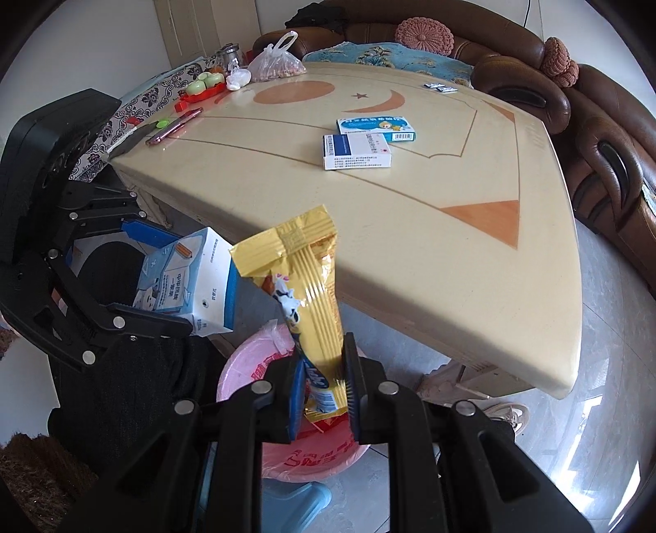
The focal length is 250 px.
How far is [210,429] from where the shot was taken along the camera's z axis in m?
0.064

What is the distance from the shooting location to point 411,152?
311mm

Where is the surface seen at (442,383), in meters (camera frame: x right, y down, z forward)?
(0.209, 0.188, 0.385)

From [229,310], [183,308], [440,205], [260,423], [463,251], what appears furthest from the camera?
[440,205]

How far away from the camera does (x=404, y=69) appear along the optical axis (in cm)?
83.8

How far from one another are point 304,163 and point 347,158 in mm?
62

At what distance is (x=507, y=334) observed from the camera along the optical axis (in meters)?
0.174

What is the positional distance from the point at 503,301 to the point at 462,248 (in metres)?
0.067

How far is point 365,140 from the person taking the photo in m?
0.295

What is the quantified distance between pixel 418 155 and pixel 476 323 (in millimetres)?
243

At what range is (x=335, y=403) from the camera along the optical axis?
120mm

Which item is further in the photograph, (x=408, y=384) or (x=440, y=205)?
(x=408, y=384)

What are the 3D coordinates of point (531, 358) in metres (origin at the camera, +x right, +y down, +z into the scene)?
(0.183, 0.072, 0.159)

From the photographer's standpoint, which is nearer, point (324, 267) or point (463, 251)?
point (324, 267)

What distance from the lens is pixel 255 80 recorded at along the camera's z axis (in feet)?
1.965

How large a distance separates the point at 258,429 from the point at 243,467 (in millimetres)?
18

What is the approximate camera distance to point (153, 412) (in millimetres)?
232
